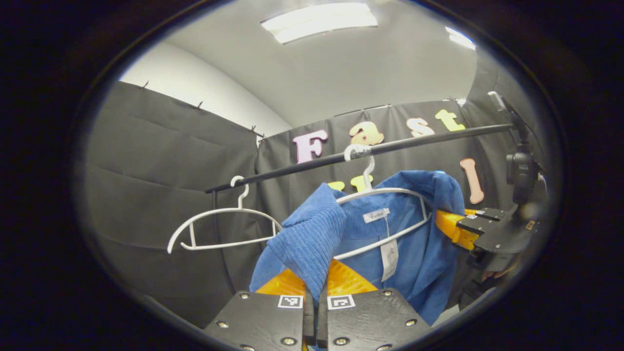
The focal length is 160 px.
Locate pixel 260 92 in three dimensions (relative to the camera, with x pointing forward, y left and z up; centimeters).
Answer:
(196.7, 79.4, 147.4)

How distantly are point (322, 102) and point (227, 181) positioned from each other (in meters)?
2.114

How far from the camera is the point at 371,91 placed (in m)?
1.982

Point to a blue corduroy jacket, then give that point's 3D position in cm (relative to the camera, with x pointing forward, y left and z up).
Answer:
(414,243), at (21.5, -18.8, -13.9)

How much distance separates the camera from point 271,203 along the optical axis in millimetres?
1063

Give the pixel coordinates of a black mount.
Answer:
[521, 170]

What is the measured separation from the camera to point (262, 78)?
1.690 meters

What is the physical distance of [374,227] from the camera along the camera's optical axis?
0.771 feet

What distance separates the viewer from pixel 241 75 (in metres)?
1.550

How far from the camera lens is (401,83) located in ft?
5.433

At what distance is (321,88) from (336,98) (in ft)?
1.073

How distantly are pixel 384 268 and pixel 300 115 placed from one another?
2880 millimetres

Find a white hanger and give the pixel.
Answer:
[367,183]

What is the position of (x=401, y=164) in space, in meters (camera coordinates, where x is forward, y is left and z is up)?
(0.804, -0.524, 0.087)

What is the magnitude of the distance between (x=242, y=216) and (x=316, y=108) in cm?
231.3

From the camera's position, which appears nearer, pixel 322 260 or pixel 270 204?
pixel 322 260

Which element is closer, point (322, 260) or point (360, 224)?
point (322, 260)

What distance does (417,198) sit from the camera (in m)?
0.251

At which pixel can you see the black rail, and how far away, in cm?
(390, 146), 25.0 cm

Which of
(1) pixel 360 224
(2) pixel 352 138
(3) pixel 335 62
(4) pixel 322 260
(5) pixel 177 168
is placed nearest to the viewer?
(4) pixel 322 260

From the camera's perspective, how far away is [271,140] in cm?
133.3
